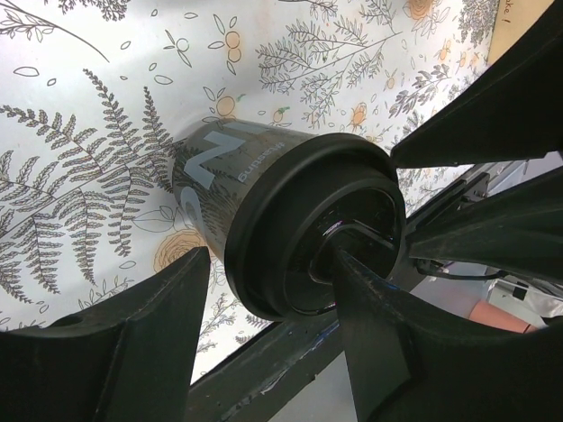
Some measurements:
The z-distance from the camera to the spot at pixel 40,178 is 160 millimeters.
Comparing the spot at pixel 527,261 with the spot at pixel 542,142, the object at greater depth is the spot at pixel 542,142.
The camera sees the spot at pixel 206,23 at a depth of 188 millimeters.
